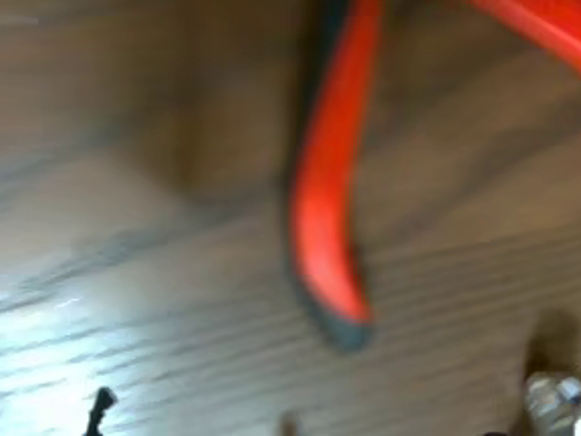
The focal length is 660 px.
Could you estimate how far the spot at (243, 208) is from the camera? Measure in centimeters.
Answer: 14.0 centimeters
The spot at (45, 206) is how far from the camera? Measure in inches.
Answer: 5.3 inches
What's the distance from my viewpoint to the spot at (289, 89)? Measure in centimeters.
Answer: 13.3 centimeters
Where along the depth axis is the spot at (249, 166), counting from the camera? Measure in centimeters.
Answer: 13.7 centimeters
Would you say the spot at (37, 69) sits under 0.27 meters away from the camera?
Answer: yes
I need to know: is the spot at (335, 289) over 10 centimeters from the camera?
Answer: yes
